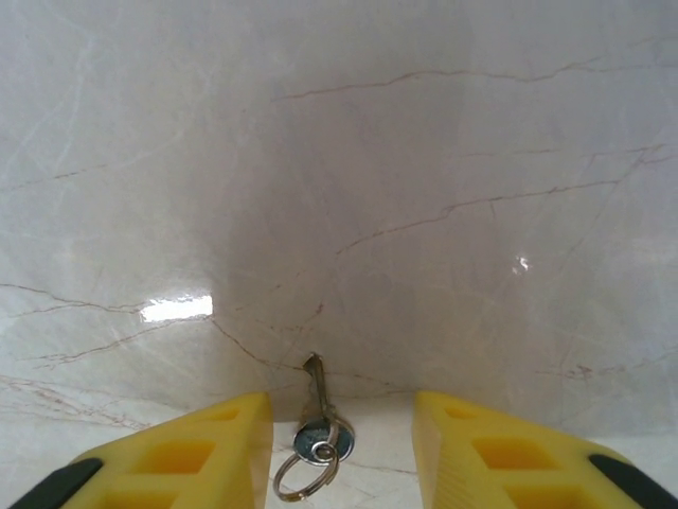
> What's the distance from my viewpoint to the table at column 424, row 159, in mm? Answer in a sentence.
In this image, the depth of the table at column 424, row 159 is roughly 71 millimetres.
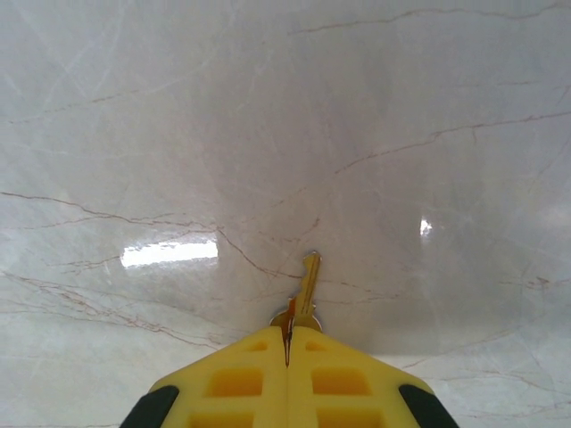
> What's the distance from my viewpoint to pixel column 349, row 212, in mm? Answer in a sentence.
In this image, the depth of pixel column 349, row 212 is roughly 80 millimetres.
